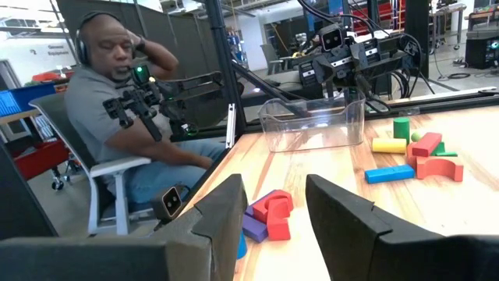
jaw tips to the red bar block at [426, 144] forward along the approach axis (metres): 0.312
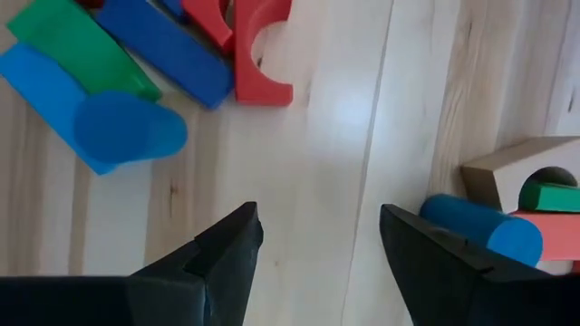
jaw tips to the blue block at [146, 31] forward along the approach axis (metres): 0.074
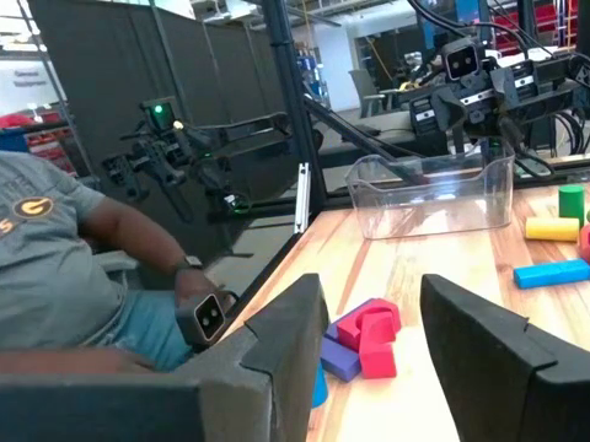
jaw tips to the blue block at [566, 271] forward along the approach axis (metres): 0.291
